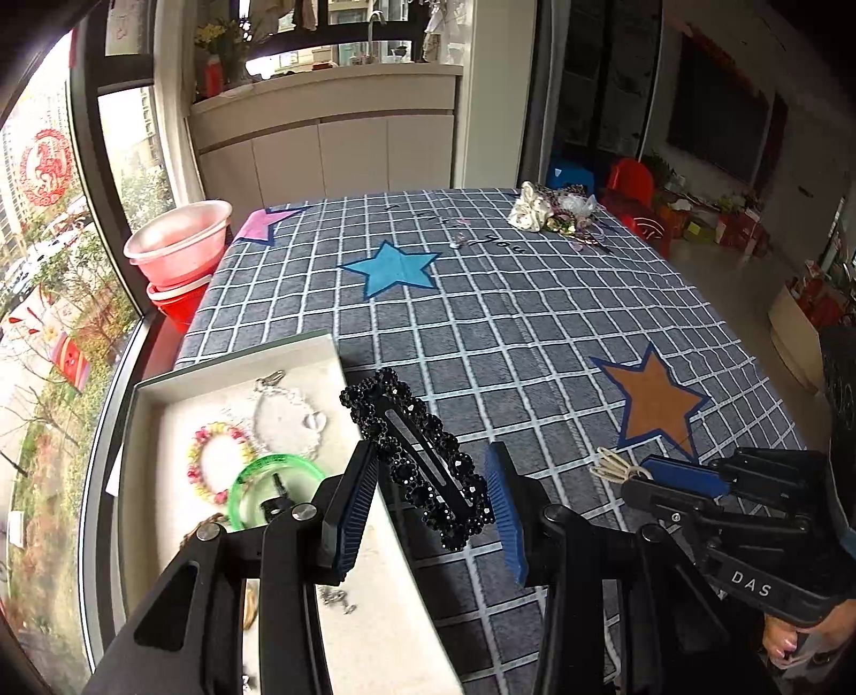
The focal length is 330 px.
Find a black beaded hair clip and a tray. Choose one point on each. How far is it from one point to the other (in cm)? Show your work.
Black beaded hair clip: at (450, 491), depth: about 11.4 cm
Tray: at (381, 647), depth: about 14.3 cm
Difference across the image: about 12.9 cm
Depth difference = 14.3 - 11.4 = 2.9 cm
Distance = sqrt(difference across the image^2 + depth difference^2) = sqrt(12.9^2 + 2.9^2) = 13.2 cm
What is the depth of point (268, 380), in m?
0.263
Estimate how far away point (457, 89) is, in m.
1.018
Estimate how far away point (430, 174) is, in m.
1.311
